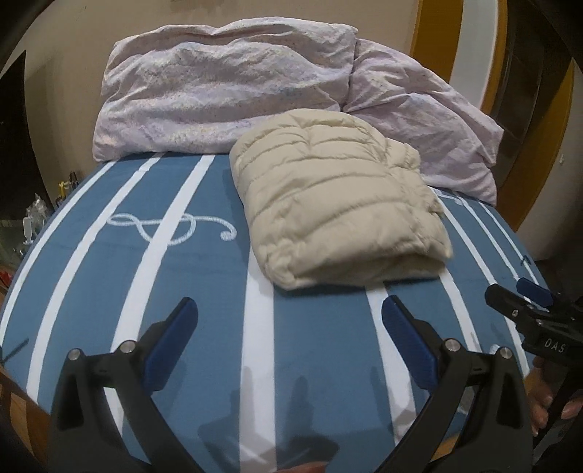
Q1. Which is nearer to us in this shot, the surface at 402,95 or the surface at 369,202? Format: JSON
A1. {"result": "surface at 369,202"}

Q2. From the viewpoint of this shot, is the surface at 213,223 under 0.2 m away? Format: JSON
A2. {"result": false}

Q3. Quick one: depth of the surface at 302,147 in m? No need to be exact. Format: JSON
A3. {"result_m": 0.27}

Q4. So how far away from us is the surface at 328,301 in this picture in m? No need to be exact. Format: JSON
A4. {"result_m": 0.23}

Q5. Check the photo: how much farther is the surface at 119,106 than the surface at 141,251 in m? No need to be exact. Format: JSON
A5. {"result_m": 0.11}

